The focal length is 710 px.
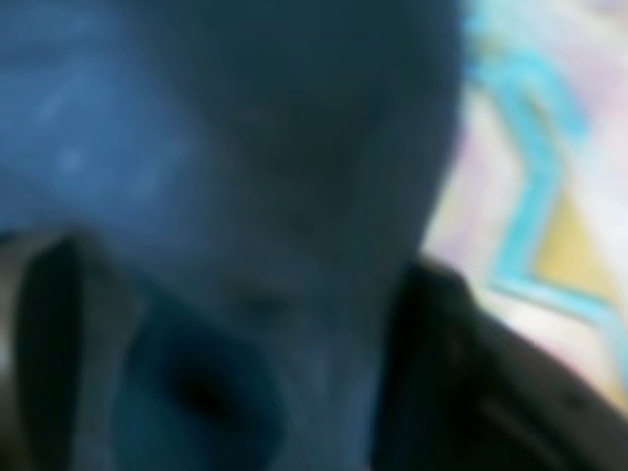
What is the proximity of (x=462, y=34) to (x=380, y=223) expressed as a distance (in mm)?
35

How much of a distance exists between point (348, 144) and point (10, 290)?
60 millimetres

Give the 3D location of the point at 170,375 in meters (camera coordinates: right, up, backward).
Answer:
(-0.025, -0.024, -0.119)

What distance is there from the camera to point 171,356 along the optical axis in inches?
4.70

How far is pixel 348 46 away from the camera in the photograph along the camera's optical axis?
0.122 metres

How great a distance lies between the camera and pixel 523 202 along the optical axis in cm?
12.1

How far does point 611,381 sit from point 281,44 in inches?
2.97

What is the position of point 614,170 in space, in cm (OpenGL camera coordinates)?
(4.5, 0.9, -11.8)

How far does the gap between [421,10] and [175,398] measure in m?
0.075

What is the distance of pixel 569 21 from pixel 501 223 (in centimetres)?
3.4

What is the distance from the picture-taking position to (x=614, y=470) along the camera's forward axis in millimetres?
67

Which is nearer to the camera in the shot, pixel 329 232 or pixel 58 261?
pixel 58 261

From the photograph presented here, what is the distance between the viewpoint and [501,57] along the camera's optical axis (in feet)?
0.418

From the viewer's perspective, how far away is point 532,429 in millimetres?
75

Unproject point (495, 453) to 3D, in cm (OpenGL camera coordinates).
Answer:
(2.0, -2.4, -8.0)

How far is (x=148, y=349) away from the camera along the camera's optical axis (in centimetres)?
12.1

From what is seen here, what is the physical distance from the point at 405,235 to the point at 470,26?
0.037m

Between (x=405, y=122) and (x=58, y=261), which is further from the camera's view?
(x=405, y=122)

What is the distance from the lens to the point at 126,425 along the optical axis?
119mm

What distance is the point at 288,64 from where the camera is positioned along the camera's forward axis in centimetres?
12.4
